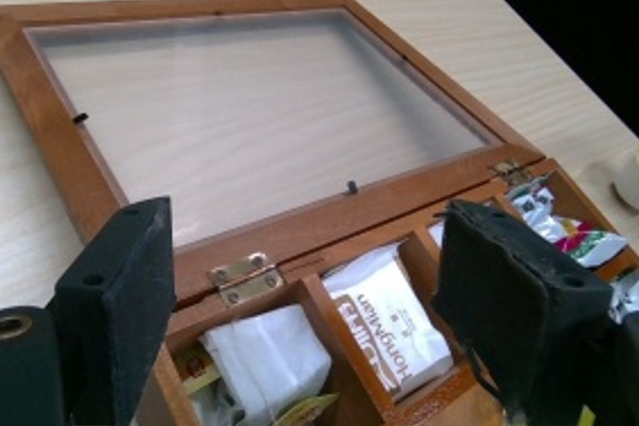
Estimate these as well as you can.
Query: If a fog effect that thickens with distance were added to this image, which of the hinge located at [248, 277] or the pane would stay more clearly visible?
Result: The hinge.
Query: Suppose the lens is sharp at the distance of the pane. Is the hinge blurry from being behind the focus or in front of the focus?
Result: In front of the focus.
